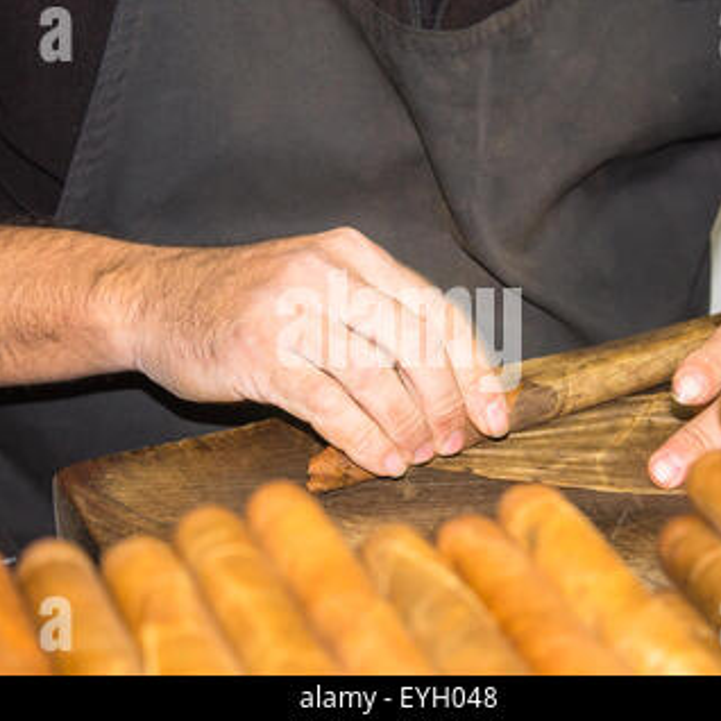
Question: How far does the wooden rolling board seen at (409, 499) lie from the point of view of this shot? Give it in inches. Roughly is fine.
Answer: 28 inches

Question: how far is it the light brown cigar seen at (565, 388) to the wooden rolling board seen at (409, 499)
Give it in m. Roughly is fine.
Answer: 0.08 meters

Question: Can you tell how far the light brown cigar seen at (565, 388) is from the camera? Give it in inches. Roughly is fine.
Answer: 29 inches

